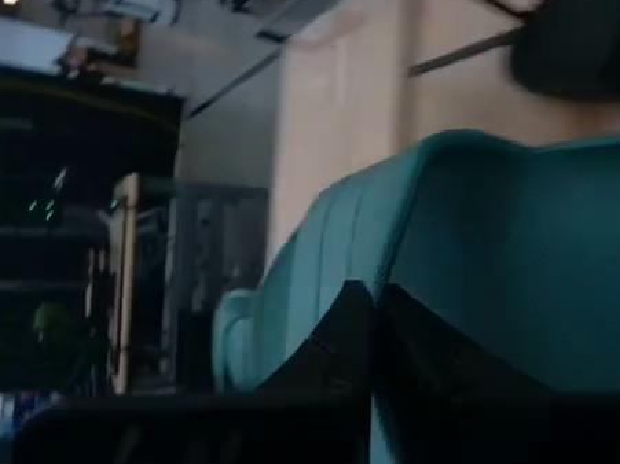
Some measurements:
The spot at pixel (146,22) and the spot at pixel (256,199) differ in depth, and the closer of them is the spot at pixel (256,199).
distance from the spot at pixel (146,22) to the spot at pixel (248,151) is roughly 2.79m
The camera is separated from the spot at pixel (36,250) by 3.51m.
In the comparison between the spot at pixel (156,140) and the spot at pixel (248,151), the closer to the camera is the spot at pixel (248,151).
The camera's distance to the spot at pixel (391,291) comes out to 0.10m.
